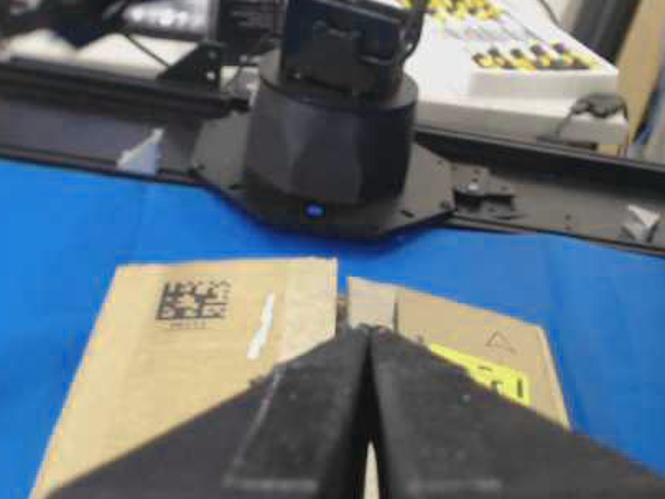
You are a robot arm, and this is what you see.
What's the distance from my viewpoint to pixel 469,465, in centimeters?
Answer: 8.2 cm.
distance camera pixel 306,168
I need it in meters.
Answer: 0.637 m.
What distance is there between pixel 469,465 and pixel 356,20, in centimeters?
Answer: 52.1 cm.
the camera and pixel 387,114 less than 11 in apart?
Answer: No.
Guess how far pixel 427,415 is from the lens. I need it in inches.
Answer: 3.9 in.
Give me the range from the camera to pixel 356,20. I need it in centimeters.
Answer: 58.4 cm.
